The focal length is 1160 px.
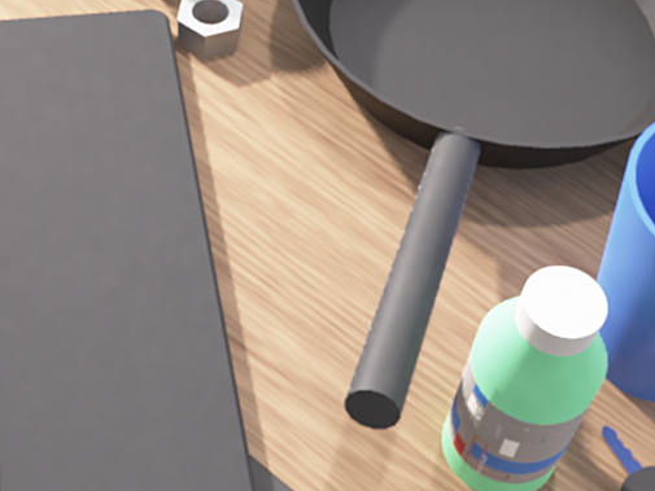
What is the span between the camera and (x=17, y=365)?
1.617 feet

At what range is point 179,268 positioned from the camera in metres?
0.53

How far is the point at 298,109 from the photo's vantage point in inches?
23.96

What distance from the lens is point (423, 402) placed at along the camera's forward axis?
0.51 meters

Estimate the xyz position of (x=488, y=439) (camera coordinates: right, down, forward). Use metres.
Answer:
(0.063, 0.076, 0.456)

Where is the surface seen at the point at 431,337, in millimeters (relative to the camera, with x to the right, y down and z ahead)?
(48, 42, 533)

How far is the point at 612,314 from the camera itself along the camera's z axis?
1.617 feet

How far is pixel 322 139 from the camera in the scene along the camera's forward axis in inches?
23.54

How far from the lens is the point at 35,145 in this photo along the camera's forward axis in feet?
1.85

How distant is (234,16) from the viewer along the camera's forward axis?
0.62 m

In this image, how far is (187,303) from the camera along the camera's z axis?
518 mm
